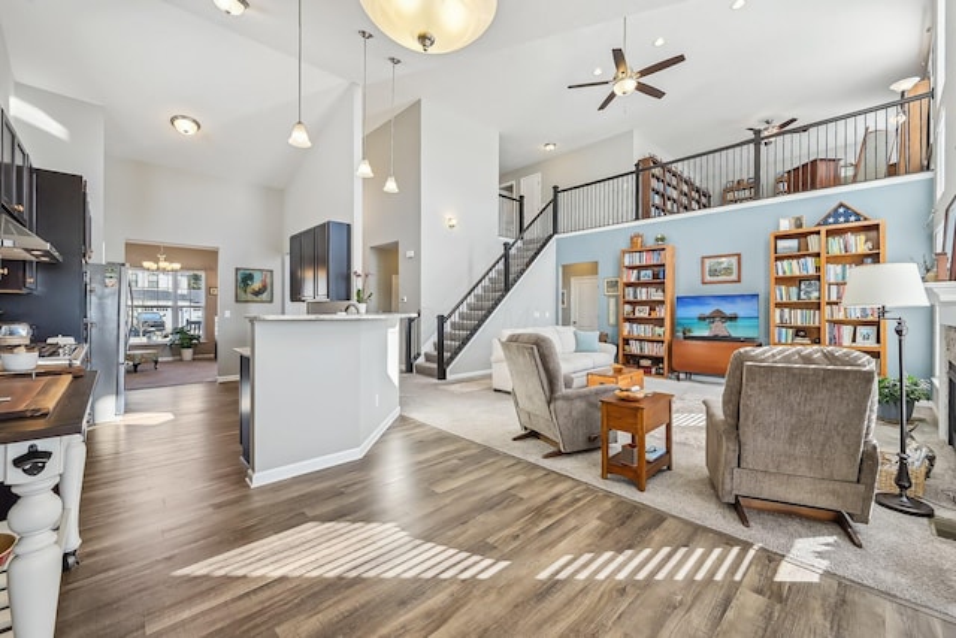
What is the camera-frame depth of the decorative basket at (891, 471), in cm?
263.7
